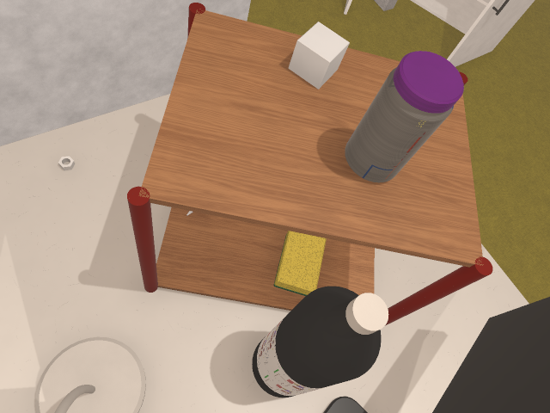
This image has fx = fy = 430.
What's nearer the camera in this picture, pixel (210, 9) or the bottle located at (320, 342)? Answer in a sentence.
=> The bottle located at (320, 342) sits closer.
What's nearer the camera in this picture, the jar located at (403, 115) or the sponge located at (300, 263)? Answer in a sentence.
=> The jar sits closer.
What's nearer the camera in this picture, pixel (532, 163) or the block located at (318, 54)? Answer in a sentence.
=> The block located at (318, 54) sits closer.
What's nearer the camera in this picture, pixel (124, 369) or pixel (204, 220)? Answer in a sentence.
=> Pixel (124, 369) sits closer.
